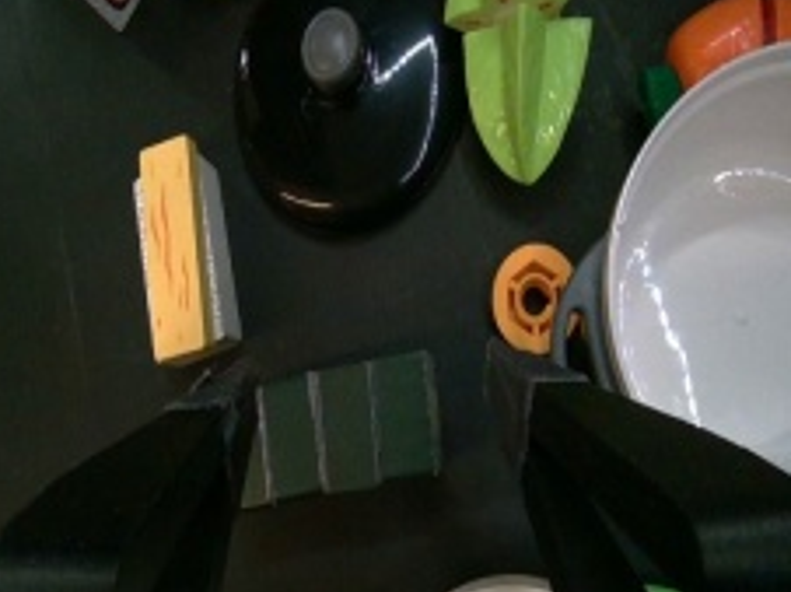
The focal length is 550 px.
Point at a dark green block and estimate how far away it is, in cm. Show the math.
Pixel: (348, 457)
Opposite edges: (319, 431), (368, 426)
Apparent size = sqrt((368 - 319)**2 + (431 - 426)**2) = 49 px
Real size ~ 2.0 cm
Distance from the camera = focal length * real size / apparent size = 550 * 2.0 / 49 = 22.4 cm
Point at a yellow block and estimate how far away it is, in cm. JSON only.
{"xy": [173, 229], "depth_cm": 25.5}
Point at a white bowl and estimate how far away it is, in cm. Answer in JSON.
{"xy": [698, 243], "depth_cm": 22.4}
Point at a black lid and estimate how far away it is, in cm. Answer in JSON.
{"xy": [351, 82], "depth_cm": 24.8}
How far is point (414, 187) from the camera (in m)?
0.254
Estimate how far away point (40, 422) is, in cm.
29.9
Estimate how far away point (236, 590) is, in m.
0.260
